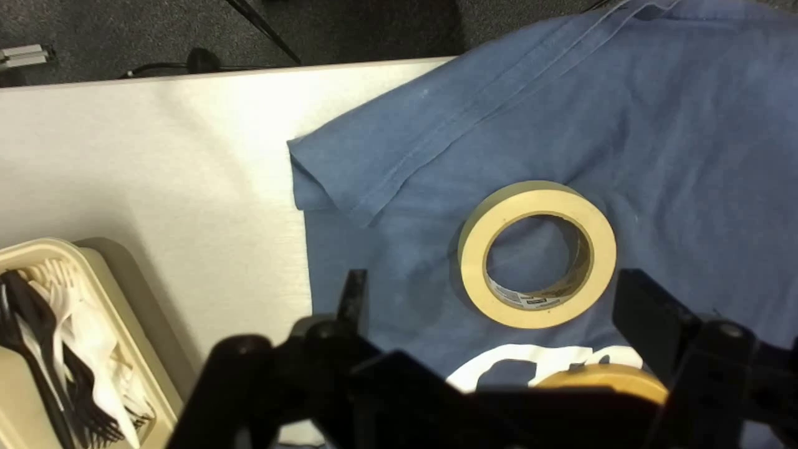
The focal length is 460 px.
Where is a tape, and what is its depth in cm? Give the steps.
Position in the image: (538, 309)
Endpoints: (458, 254), (615, 254)
Apparent size = 615 − 458 = 157 px
Real size ≈ 11.4 cm
Depth = focal length × real size / apparent size = 460 × 11.4 / 157 = 33.4 cm
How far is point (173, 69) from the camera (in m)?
1.102
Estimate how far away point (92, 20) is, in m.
1.083
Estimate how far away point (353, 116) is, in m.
0.316
